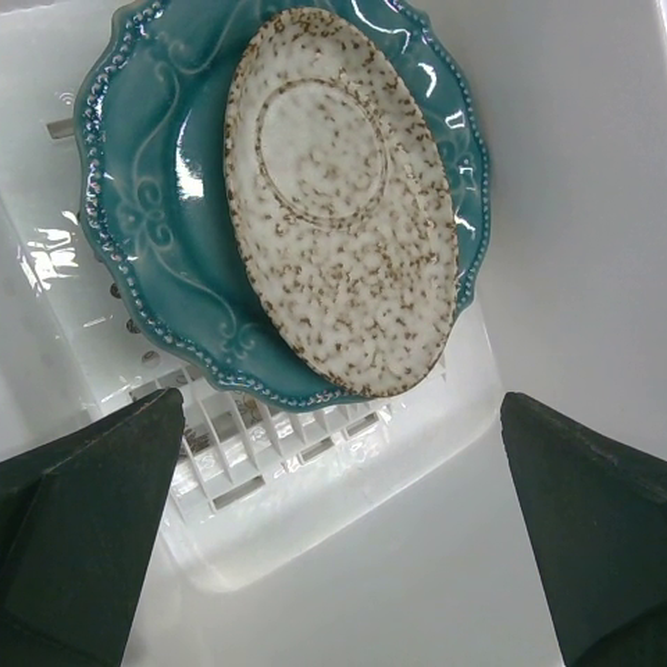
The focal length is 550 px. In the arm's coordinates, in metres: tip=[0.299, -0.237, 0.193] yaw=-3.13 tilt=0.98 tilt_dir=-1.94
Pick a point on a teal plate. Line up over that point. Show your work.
Teal plate: at (152, 100)
Where the gripper would land: (237, 380)
Gap right in the image ≈ -0.036 m
Gap up in the image ≈ 0.109 m
Image right, in the arm's axes = (cos(yaw), sin(yaw)) = (cos(-3.13), sin(-3.13)) = (-1.000, -0.012)
Image up, in the arm's axes = (-sin(yaw), cos(yaw)) = (0.012, -1.000)
Move = gap right · image right + gap up · image up = -0.036 · (-1.000, -0.012) + 0.109 · (0.012, -1.000) = (0.037, -0.109) m
Goal = tip + move = (0.299, -0.237) + (0.037, -0.109) = (0.336, -0.346) m
Distance to move = √(0.037² + (-0.109)²) = 0.115 m
Lined up before the move (within 0.02 m)? 0.115 ≥ 0.02, so no
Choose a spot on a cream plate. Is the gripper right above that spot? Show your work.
Cream plate: at (339, 191)
Where the gripper would land: (237, 380)
Gap right in the image ≈ 0.043 m
Gap up in the image ≈ 0.084 m
Image right, in the arm's axes = (cos(yaw), sin(yaw)) = (cos(-3.13), sin(-3.13)) = (-1.000, -0.012)
Image up, in the arm's axes = (-sin(yaw), cos(yaw)) = (0.012, -1.000)
Move = gap right · image right + gap up · image up = 0.043 · (-1.000, -0.012) + 0.084 · (0.012, -1.000) = (-0.042, -0.085) m
Goal = tip + move = (0.299, -0.237) + (-0.042, -0.085) = (0.257, -0.322) m
Distance to move = √((-0.042)² + (-0.085)²) = 0.095 m
Lined up (within 0.02 m)? 0.095 ≥ 0.02, so no
